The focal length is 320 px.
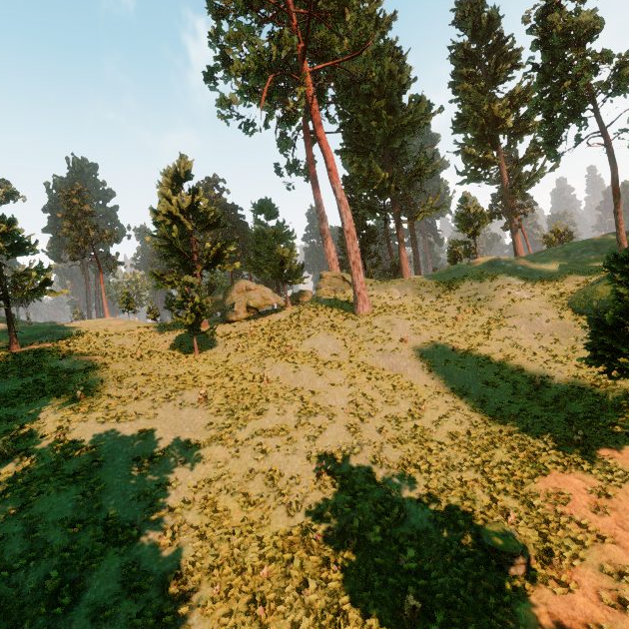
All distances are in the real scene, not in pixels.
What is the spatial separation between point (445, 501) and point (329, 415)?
6469 mm

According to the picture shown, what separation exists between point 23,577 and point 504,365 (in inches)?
968

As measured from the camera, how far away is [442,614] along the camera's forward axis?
8570 millimetres

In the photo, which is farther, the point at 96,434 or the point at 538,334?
the point at 538,334

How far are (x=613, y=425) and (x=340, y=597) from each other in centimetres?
1523

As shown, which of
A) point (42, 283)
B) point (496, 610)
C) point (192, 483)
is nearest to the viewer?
point (496, 610)

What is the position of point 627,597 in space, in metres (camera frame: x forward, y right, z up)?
(8.80, 8.62, -7.80)

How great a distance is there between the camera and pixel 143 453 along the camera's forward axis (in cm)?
1417

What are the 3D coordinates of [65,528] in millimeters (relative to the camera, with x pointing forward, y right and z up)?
(10485, -8256, -7101)

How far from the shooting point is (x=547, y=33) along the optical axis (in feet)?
87.3

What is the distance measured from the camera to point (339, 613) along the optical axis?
8.78m

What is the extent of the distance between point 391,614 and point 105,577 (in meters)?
8.34

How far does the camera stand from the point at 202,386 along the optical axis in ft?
63.1

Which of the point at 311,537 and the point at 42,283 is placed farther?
the point at 42,283

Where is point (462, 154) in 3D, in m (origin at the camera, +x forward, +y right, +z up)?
(45.16, 20.81, 22.48)

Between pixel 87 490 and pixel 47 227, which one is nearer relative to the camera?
pixel 87 490

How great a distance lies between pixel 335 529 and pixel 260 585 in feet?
10.3

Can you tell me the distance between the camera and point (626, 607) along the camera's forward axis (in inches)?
341

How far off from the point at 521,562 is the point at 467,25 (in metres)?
66.3

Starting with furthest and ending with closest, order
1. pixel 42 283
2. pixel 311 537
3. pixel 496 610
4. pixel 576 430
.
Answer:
pixel 42 283
pixel 576 430
pixel 311 537
pixel 496 610

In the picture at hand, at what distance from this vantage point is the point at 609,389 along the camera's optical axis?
17.6 meters

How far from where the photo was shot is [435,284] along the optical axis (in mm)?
35267

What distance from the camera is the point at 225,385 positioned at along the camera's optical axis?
19.5 meters
